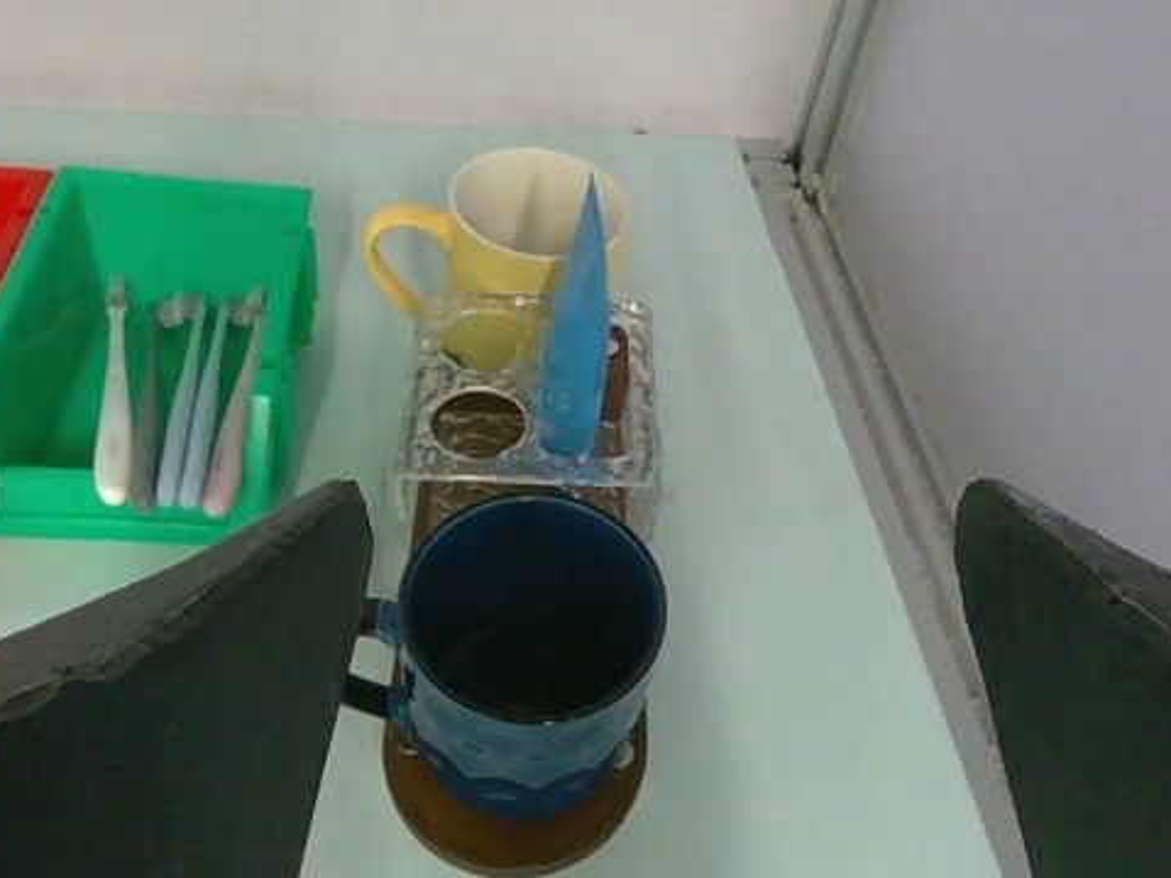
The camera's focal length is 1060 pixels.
the dark blue mug_width ... 9 cm
larger camera distance the tray at (167, 233) or the dark blue mug ... the tray
